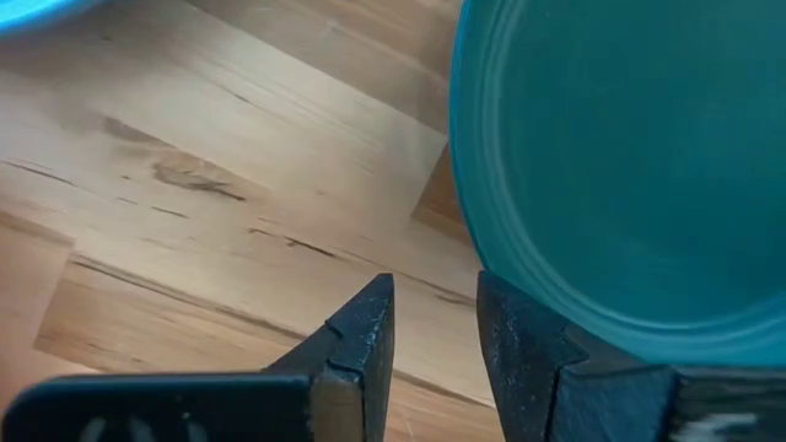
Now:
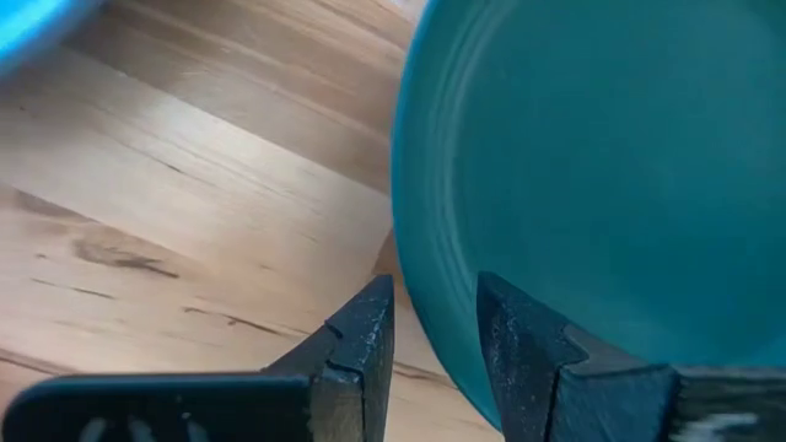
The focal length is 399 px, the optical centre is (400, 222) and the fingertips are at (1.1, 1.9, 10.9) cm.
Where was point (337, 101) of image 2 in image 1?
[391, 38]
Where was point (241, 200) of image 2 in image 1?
[302, 130]
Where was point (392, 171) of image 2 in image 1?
[449, 115]
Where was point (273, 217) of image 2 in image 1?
[330, 147]
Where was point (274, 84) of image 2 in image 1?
[333, 20]
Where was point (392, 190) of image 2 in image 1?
[449, 132]
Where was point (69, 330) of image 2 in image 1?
[149, 246]
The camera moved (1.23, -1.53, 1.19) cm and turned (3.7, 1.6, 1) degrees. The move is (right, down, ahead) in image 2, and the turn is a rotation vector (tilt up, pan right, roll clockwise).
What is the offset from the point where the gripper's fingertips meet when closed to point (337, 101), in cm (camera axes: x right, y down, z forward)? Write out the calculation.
Same point in image 1: (391, 38)
Lens distortion: small
Without the rotation = (391, 38) rotated by (-3.7, -1.6, -1) degrees = (377, 68)
Shift in x = 377 - 337 = 40 px
Pixels from centre = 377 - 400 = -23 px
Depth = (focal length * move right - pixels from centre * move ahead) / shift = (399 * 1.23 - (-23) * 1.19) / 40 = (490.77 - (-27.37)) / 40 = 518.14 / 40 = 13.0 cm
Right of the camera = (x - centre x) * depth / focal length = (337 - 400) * 13.0 / 399 = -2.1 cm
Down from the camera = (y - centre y) * depth / focal length = (101 - 222) * 13.0 / 399 = -3.9 cm
From the fingertips = (right, down, depth) - fingertips = (-2.1, -3.9, 13.0) - (1.1, 1.9, 10.9) = (-3.2, -5.8, 2.1) cm
Between the fingers? no
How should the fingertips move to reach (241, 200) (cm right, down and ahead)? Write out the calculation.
Same point in image 1: (302, 130)
Lens distortion: small
Without the rotation = (302, 130) rotated by (-3.7, -1.6, -1) degrees = (290, 158)
Shift in x = 290 - 241 = 49 px
Pixels from centre = 290 - 400 = -110 px
Depth = (focal length * move right - pixels from centre * move ahead) / shift = (399 * 1.23 - (-110) * 1.19) / 49 = (490.77 - (-130.9)) / 49 = 621.67 / 49 = 12.7 cm
Right of the camera = (x - centre x) * depth / focal length = (241 - 400) * 12.7 / 399 = -5.1 cm
Down from the camera = (y - centre y) * depth / focal length = (200 - 222) * 12.7 / 399 = -0.7 cm
From the fingertips = (right, down, depth) - fingertips = (-5.1, -0.7, 12.7) - (1.1, 1.9, 10.9) = (-6.2, -2.6, 1.8) cm
Between the fingers? no
